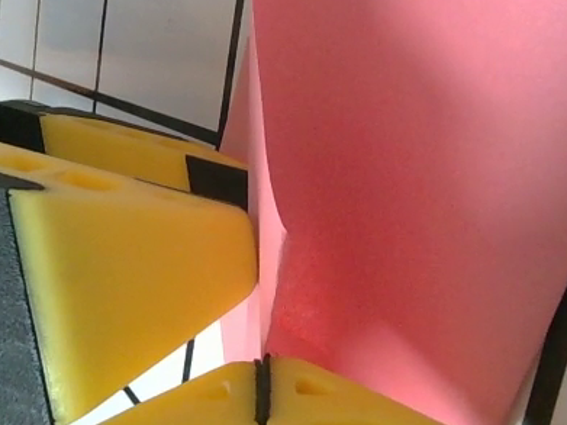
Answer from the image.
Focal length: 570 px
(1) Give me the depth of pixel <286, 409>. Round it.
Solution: 0.07 metres
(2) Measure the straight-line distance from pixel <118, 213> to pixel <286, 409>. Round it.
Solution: 0.04 metres
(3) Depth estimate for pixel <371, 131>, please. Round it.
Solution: 0.11 metres
